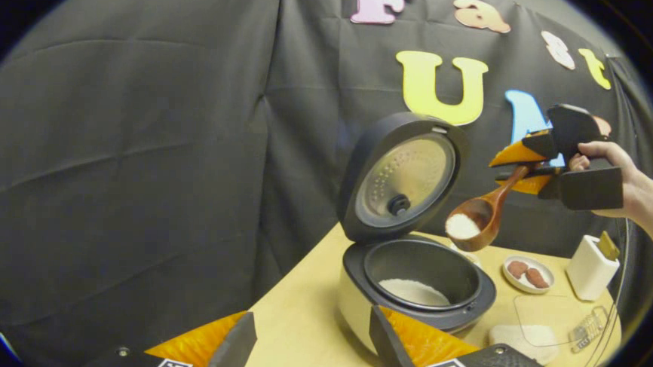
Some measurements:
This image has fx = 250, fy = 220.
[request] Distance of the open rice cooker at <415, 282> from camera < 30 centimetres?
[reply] no
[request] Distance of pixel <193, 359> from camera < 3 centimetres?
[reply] no
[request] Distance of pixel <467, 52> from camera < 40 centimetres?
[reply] no
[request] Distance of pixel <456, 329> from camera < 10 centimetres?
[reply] no
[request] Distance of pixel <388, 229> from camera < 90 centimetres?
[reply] yes
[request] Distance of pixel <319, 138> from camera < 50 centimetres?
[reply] no
